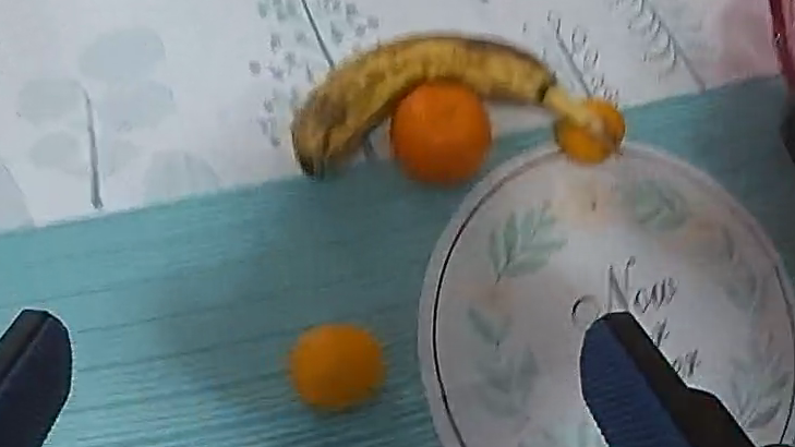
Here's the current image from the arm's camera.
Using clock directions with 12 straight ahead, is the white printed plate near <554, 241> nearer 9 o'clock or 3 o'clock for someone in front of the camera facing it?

9 o'clock

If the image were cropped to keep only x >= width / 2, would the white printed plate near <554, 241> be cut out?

No

